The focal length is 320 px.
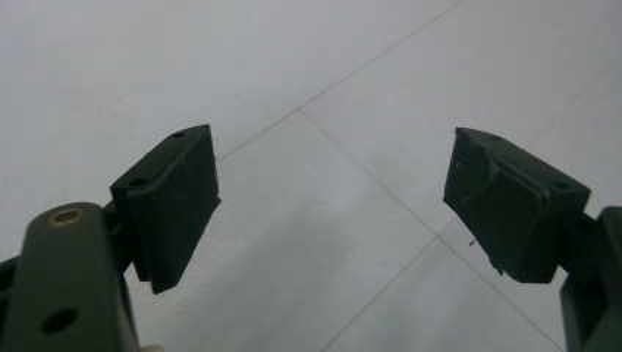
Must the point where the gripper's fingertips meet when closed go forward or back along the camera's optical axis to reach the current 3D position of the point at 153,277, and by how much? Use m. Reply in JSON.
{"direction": "back", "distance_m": 0.030}

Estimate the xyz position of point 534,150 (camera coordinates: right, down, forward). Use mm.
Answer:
(109, -13, 154)

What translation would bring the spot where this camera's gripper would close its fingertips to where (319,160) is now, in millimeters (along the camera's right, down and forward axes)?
(-1, -3, 46)

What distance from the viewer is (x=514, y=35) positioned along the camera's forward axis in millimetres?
195

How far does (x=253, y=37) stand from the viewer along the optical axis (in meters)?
0.198

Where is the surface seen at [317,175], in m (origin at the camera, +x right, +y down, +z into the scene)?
(0.003, -0.001, 0.149)

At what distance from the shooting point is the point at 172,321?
0.119 meters

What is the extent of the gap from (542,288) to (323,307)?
0.085 metres

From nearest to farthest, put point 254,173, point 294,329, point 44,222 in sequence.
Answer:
1. point 44,222
2. point 294,329
3. point 254,173

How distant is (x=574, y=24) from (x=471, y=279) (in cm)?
18.5

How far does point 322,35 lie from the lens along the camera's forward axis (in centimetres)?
19.8

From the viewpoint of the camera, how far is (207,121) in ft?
0.543

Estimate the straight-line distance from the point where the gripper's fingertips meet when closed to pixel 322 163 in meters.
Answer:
0.045

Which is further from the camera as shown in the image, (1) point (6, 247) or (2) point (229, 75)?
(2) point (229, 75)

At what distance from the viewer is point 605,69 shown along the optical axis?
17.9 cm

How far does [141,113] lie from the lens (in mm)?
169

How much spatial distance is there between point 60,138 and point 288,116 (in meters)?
0.116

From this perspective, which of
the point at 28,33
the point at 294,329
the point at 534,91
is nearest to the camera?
the point at 294,329

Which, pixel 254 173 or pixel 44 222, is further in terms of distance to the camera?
pixel 254 173

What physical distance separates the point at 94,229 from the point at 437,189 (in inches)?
5.10

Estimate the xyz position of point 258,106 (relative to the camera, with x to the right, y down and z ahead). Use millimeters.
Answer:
(-28, -37, 170)

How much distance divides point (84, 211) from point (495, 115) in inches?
7.04

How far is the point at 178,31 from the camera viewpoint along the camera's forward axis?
20.2cm

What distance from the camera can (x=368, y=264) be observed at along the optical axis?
0.129 metres

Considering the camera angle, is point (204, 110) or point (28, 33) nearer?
point (204, 110)

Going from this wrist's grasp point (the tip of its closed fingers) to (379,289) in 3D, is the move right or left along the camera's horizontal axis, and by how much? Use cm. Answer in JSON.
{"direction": "right", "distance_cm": 2.2}

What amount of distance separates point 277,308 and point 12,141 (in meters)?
0.159
